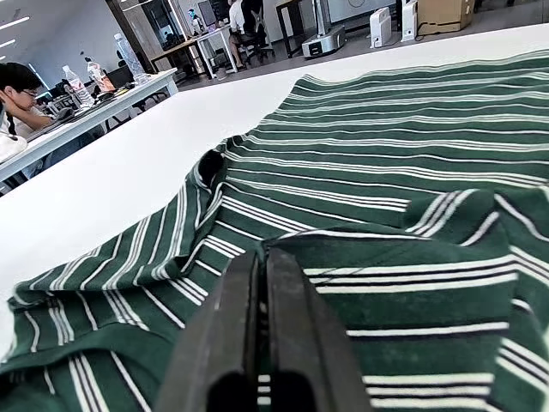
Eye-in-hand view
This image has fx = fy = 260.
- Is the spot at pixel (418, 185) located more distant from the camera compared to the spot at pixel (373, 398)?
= yes
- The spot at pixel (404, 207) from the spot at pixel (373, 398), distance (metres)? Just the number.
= 0.108
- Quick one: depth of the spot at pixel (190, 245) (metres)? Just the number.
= 0.175
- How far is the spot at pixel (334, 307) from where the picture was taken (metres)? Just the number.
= 0.087
